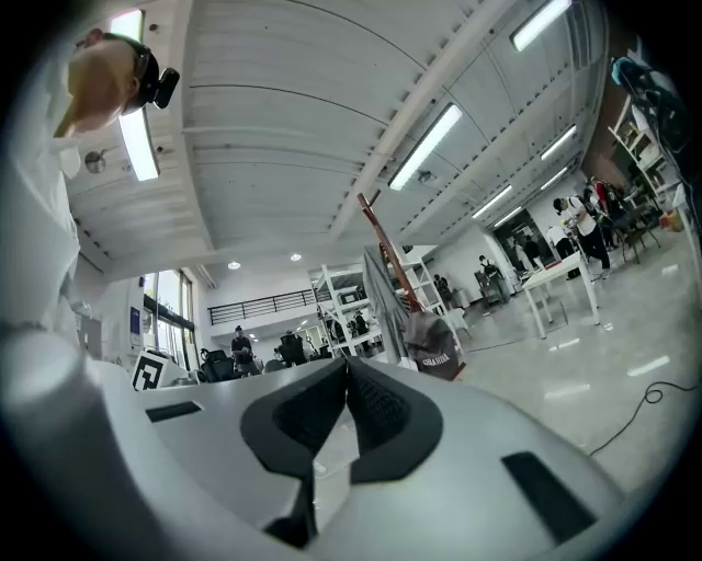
Depth of the spot at pixel column 265, row 163 from the viewer? Use metres. Digits only.
1.46
Find the depth of the spot at pixel column 500, row 214. Use metres. Digits only.
4.50
Distance of the spot at pixel column 212, row 193 relative to the cap seen at column 436, row 347? Use metres. Digits only.
2.41
i need the depth for the cap seen at column 436, row 347
Use metres. Digits only.
0.49
is the spot at pixel column 431, row 213 closer than 2.5 m to the camera
True or false?
false
Give me the depth of the spot at pixel column 440, row 161. Use metres. Digits only.
2.17
